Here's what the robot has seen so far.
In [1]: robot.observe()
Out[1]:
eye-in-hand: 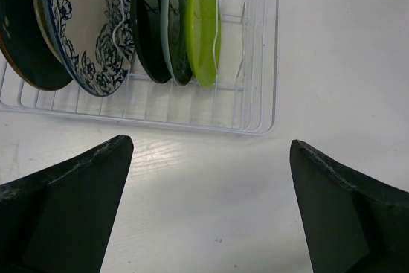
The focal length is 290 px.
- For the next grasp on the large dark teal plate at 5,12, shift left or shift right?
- Left.
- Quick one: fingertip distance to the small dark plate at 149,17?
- 205 mm.
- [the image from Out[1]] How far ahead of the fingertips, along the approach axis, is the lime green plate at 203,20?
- 206 mm.
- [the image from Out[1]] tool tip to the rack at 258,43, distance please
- 343 mm.
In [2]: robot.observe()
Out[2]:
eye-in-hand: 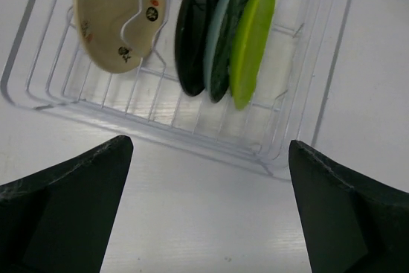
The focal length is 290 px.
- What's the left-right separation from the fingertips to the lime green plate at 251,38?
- Right: 34 mm.
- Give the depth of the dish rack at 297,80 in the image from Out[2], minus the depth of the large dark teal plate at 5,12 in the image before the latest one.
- 155 mm.
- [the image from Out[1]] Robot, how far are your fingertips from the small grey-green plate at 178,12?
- 203 mm.
